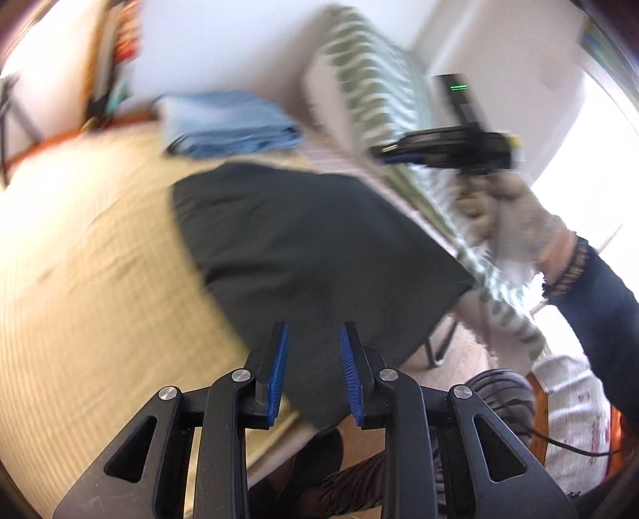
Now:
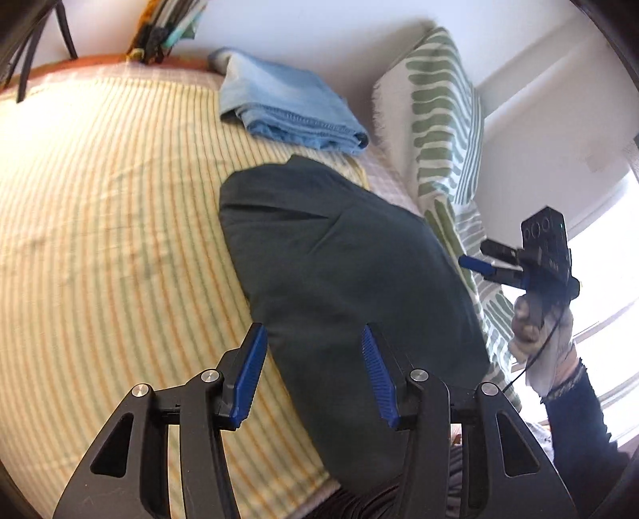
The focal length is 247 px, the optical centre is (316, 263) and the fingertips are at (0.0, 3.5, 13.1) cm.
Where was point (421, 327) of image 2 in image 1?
[365, 261]
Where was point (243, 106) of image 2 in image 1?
[179, 138]
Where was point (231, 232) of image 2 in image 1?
[182, 230]
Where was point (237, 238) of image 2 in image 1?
[184, 232]
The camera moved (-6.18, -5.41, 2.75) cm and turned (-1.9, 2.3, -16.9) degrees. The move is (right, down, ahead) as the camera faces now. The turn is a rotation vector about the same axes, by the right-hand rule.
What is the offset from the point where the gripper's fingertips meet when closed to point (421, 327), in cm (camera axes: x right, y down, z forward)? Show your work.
In image 1: (365, 261)
Lens distortion: too large to triangulate
Estimated depth ≈ 20.5 cm
Right of the camera ≈ 9.5 cm
Down from the camera ≈ 5.8 cm
From the fingertips = (right, down, depth) - fingertips = (9.5, 5.8, 20.5) - (0.0, 3.5, 13.1) = (9.5, 2.3, 7.4) cm
Between the fingers? no
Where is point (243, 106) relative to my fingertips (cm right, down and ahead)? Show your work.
In image 1: (179, 138)
Lens distortion: too large to triangulate
Estimated depth ≈ 23.6 cm
Right of the camera ≈ -8.5 cm
Down from the camera ≈ -18.4 cm
From the fingertips = (right, down, depth) - fingertips = (-8.5, -18.4, 23.6) - (0.0, 3.5, 13.1) = (-8.5, -21.9, 10.5) cm
Between the fingers? no
